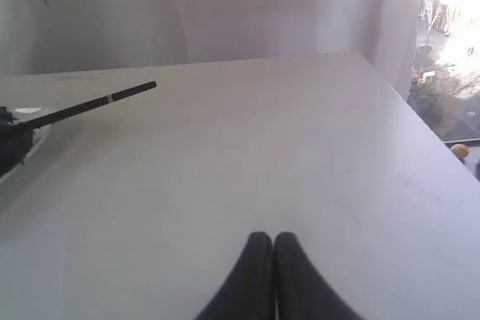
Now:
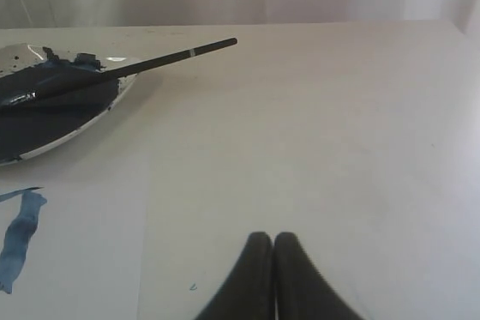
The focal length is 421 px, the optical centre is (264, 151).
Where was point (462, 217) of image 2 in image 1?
[381, 238]
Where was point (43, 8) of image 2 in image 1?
out of view
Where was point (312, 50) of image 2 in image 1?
[234, 87]
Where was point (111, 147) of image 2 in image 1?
[26, 203]
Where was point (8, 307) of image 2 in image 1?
out of view
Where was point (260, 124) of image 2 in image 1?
[185, 165]
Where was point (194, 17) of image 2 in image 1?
[114, 60]
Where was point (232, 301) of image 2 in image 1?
on the gripper
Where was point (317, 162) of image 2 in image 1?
[244, 198]
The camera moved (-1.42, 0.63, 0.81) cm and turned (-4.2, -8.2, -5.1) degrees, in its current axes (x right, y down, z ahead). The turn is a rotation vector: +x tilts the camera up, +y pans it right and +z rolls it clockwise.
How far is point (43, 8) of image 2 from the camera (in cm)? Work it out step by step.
Match in image 1: out of view, so can't triangulate
Depth ≈ 80.8 cm
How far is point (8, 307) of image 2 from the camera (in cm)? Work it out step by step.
Match in image 1: out of view, so can't triangulate
Depth ≈ 28.4 cm
